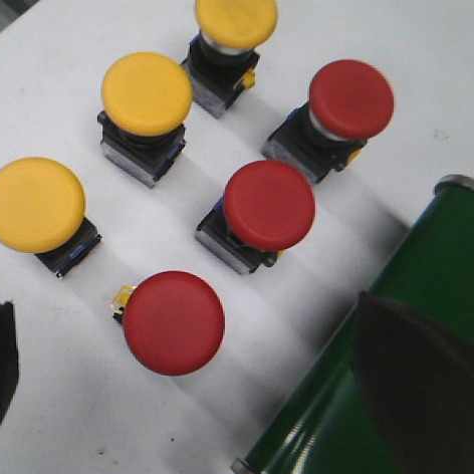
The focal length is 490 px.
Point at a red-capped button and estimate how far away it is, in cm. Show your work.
Position in the image: (172, 318)
Opposite edges: (137, 286), (210, 359)
Span in the image = √((210 − 137)² + (359 − 286)²) = 103 px
Physical span ≈ 3.8 cm
Distance from the camera = focal length × physical span ÷ span in the image = 490 × 3.8 ÷ 103 = 18.1 cm
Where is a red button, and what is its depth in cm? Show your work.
Position in the image: (268, 200)
Opposite edges: (236, 172), (301, 237)
Span in the image = √((301 − 236)² + (237 − 172)²) = 92 px
Physical span ≈ 3.8 cm
Distance from the camera = focal length × physical span ÷ span in the image = 490 × 3.8 ÷ 92 = 20.2 cm
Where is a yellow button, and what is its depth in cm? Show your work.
Position in the image: (34, 198)
Opposite edges: (34, 158), (34, 252)
Span in the image = 252 − 158 = 94 px
Physical span ≈ 3.7 cm
Distance from the camera = focal length × physical span ÷ span in the image = 490 × 3.7 ÷ 94 = 19.3 cm
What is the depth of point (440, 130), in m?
0.306
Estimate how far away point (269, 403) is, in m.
0.255
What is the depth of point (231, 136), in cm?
29.0
